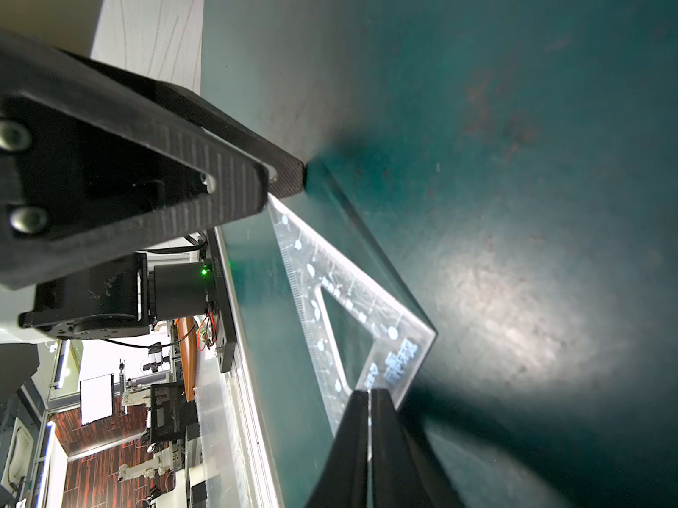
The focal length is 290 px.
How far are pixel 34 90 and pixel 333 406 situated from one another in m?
0.14

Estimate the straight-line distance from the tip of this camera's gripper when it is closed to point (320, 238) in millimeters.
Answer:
71

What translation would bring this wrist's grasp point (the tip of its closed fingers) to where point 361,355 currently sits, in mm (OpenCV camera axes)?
(1, -12, 15)

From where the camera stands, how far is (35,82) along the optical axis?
0.07 meters

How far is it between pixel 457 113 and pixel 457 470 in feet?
0.29

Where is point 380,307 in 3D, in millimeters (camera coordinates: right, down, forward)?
(15, 18, 101)

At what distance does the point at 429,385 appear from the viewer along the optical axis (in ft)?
0.27

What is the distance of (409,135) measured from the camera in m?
0.09

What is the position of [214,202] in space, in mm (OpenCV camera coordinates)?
(-42, -17, 100)

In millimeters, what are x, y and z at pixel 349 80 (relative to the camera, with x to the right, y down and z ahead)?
(5, -64, 112)

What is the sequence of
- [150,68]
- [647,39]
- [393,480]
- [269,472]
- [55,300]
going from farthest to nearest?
[150,68] > [55,300] > [269,472] > [393,480] > [647,39]

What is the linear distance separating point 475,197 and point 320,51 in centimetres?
10.6

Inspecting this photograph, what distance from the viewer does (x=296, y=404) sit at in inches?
6.84

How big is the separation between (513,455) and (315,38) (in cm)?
16.4

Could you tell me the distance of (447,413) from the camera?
0.08m

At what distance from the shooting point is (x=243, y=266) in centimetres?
27.4

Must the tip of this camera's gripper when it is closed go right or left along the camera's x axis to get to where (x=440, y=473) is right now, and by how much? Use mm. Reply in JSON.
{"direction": "right", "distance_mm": 21}

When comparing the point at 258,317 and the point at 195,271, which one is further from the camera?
the point at 195,271

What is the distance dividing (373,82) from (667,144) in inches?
3.23

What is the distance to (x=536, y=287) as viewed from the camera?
0.190 feet

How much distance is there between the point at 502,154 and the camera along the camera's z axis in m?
0.06

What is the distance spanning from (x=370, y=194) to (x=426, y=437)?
0.08 m

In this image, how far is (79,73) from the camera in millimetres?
78

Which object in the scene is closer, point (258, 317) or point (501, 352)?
point (501, 352)

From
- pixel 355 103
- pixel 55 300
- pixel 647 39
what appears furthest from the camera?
pixel 55 300

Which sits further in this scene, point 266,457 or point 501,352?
point 266,457

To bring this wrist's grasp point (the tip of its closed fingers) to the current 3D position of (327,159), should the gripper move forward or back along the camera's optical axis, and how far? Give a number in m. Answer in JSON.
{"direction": "forward", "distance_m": 0.033}
